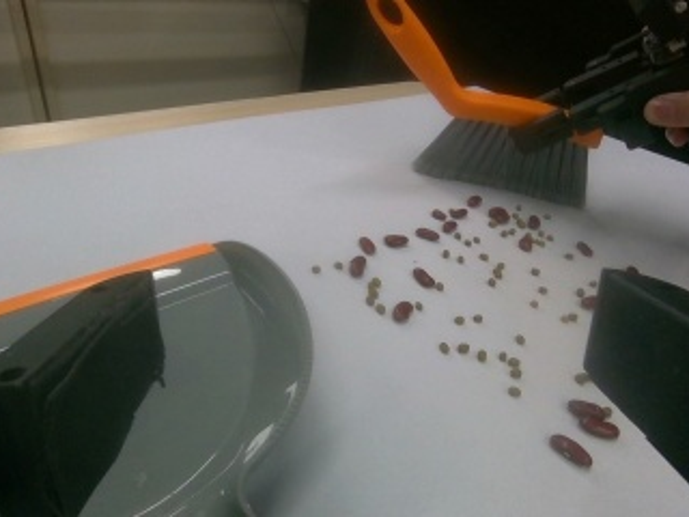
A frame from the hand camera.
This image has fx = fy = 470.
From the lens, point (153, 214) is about 28.7 cm away.
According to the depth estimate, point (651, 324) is 7.7 cm from the camera.
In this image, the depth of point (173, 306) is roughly 22.1 cm.
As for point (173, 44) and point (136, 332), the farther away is point (173, 44).
